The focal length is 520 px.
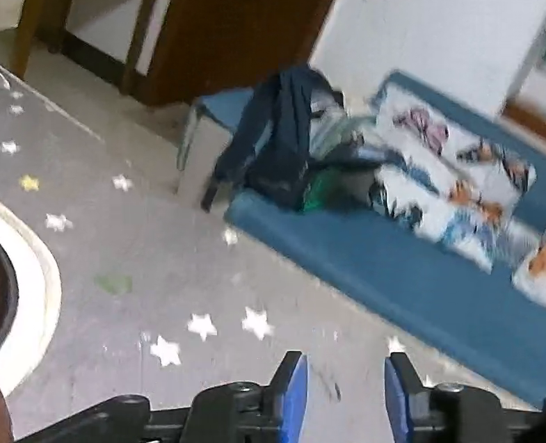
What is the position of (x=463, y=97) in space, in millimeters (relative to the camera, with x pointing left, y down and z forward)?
(-698, -471, 1792)

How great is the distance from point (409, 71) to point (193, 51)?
3.958ft

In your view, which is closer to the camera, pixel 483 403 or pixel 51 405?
pixel 483 403

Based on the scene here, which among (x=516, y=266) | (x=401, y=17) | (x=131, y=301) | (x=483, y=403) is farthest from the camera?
(x=401, y=17)

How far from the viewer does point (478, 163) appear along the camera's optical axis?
156.6cm

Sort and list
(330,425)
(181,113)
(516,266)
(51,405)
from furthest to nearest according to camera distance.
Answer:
(181,113), (516,266), (330,425), (51,405)

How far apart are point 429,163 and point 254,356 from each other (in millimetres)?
1342

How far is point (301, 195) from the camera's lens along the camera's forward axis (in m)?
1.292

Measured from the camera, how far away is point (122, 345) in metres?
0.354

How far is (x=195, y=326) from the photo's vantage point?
397 millimetres

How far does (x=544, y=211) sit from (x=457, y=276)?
1.497 feet

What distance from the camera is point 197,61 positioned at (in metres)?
2.625

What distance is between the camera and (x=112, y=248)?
44.3cm

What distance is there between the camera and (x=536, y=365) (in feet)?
3.583

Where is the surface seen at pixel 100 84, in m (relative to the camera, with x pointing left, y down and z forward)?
(0.958, -0.744, 2.654)

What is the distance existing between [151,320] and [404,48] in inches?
68.96

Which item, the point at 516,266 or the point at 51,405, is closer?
the point at 51,405

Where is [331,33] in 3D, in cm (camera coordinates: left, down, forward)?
(-22.1, -76.5, 199.5)

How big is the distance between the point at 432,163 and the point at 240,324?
1.324 m

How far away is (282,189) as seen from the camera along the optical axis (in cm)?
126.8

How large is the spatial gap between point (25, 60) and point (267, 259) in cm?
193.2

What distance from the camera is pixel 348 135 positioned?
1340 millimetres

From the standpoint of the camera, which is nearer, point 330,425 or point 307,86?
point 330,425
